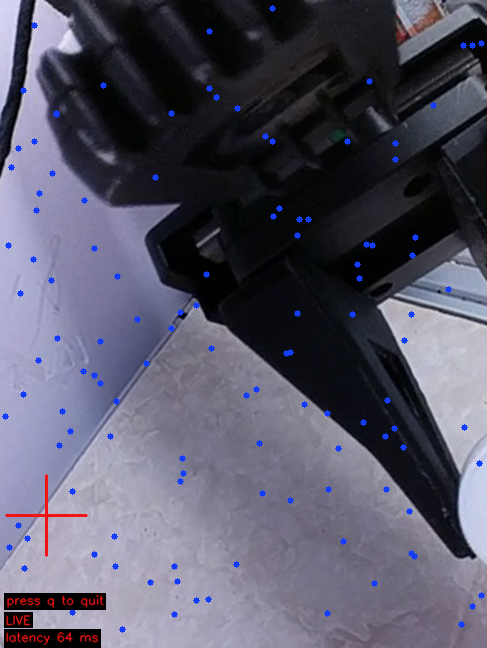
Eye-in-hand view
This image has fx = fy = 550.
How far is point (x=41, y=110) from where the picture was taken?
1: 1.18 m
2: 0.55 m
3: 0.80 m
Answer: 2
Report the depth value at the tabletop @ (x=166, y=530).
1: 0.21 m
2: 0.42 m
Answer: 2
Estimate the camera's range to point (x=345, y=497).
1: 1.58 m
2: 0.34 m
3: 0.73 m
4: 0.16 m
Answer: 2
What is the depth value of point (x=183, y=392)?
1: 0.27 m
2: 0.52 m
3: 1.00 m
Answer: 2
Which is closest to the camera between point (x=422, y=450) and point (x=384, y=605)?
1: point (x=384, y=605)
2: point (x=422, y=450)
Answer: 2
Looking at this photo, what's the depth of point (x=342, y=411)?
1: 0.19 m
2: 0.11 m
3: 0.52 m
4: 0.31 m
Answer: 2
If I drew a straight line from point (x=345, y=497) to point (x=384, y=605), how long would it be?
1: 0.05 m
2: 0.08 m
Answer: 2
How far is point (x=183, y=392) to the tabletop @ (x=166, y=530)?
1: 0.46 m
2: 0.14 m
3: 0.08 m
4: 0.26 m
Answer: 2
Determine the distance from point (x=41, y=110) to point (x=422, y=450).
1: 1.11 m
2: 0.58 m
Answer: 2
